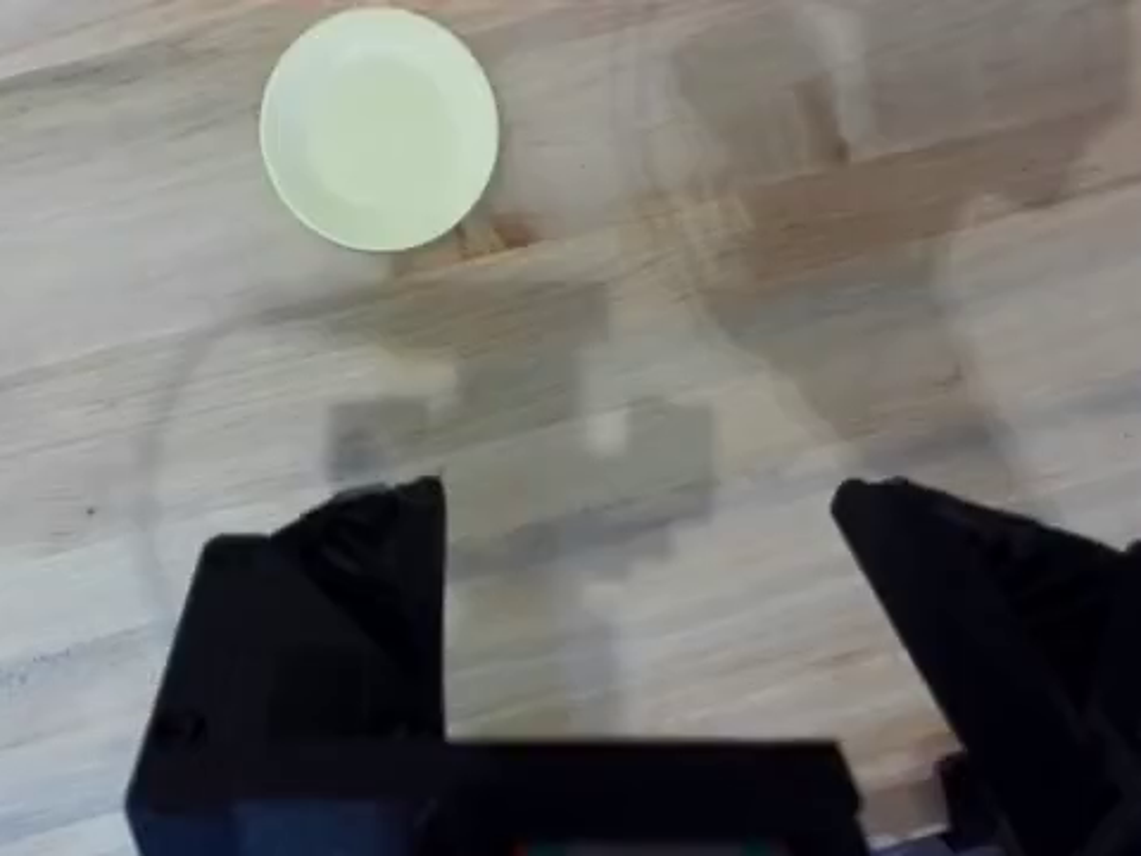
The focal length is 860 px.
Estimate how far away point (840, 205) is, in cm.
44.0
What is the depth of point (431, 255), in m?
0.433
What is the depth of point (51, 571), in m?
0.437
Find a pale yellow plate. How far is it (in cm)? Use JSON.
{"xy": [381, 127], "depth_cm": 42.3}
